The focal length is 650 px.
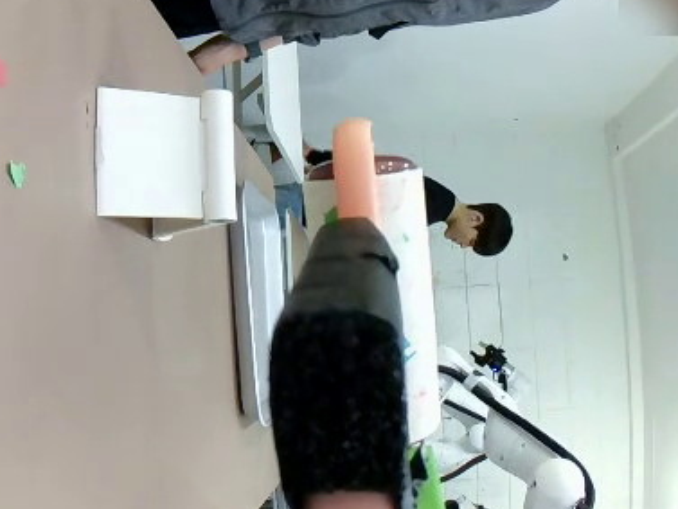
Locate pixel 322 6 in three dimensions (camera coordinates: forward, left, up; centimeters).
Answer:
(81.3, 2.0, 32.6)

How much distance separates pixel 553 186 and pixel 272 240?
3.58 m

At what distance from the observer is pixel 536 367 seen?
13.710ft

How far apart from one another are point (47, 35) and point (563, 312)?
166.10 inches

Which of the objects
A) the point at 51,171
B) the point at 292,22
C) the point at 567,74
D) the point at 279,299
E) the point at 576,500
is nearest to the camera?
the point at 51,171

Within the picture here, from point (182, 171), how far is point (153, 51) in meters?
0.19

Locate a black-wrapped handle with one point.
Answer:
(337, 398)

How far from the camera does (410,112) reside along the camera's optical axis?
4359mm

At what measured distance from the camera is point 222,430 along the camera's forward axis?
77.6cm

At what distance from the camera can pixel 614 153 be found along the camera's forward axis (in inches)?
169.09

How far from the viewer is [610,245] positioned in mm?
4215

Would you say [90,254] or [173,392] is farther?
[173,392]

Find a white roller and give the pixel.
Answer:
(394,220)

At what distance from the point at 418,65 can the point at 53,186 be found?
365.4 cm

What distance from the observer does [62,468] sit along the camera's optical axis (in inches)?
14.39

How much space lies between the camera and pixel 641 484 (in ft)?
12.28

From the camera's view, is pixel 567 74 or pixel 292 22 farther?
pixel 567 74

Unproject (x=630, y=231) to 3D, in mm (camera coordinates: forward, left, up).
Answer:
(4047, -1940, 188)

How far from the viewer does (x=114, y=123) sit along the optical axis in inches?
18.60
